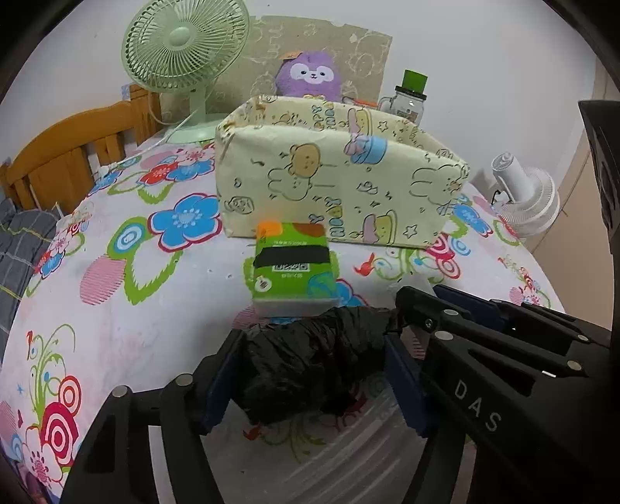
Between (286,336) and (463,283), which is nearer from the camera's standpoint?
(286,336)

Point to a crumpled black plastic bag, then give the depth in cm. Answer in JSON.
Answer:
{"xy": [313, 368], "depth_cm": 9.8}

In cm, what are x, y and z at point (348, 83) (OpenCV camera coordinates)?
(8.9, -46.1, 44.7)

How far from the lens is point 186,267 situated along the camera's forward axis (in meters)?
0.171

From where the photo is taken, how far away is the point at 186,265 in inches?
6.78

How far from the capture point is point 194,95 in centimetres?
32.8

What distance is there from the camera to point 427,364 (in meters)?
0.070

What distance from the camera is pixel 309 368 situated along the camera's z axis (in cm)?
9.8

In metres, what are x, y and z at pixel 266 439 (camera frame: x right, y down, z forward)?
(-0.025, 0.090, 0.103)

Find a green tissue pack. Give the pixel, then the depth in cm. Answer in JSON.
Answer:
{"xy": [292, 267], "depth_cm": 15.1}

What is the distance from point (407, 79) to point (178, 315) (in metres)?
0.561

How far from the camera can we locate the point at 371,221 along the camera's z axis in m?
0.185

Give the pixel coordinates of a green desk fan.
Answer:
(186, 47)

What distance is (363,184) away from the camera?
6.26 inches

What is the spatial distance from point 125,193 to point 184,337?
0.241 meters

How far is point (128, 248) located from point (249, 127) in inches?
6.23

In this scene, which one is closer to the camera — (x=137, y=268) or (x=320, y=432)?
(x=320, y=432)

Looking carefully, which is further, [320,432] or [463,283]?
[463,283]

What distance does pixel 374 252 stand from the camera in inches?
8.17

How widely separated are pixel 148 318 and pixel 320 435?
0.447 feet

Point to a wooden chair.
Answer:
(66,155)
